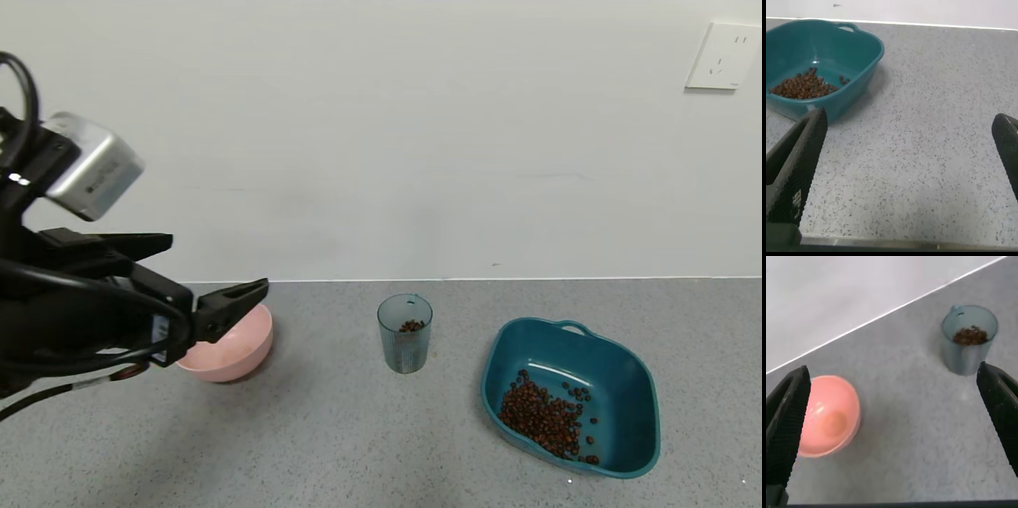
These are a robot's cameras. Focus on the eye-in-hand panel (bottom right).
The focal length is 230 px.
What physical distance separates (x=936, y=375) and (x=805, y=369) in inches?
14.68

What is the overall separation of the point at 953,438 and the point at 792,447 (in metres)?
0.35

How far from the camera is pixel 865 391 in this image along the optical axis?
0.48 metres

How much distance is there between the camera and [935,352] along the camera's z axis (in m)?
0.48

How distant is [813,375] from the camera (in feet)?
1.71

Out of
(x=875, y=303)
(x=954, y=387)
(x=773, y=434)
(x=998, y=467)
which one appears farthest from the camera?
(x=875, y=303)

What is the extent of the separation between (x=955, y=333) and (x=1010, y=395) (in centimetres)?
34.4

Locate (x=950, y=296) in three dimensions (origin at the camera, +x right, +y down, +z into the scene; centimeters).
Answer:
(13.8, -20.5, 54.9)

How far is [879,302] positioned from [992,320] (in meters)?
0.26

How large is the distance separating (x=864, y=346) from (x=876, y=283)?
0.14 metres

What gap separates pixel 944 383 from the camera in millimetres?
448

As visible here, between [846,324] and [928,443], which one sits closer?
[928,443]

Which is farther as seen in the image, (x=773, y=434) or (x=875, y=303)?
(x=875, y=303)

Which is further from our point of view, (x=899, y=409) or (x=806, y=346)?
(x=806, y=346)

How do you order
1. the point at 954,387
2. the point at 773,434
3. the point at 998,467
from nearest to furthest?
the point at 773,434 < the point at 998,467 < the point at 954,387

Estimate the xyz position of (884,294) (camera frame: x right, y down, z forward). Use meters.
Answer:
(-0.018, -0.200, 0.514)

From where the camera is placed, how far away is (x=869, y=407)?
458 mm

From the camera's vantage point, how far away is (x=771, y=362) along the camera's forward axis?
534 mm

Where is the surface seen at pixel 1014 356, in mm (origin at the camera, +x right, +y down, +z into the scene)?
(232, -47, 446)

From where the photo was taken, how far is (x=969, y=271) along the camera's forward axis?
561 millimetres

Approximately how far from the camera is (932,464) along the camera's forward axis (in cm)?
38.7

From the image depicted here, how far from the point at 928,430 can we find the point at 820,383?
0.22 meters

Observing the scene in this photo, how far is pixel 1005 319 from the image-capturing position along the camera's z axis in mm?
488
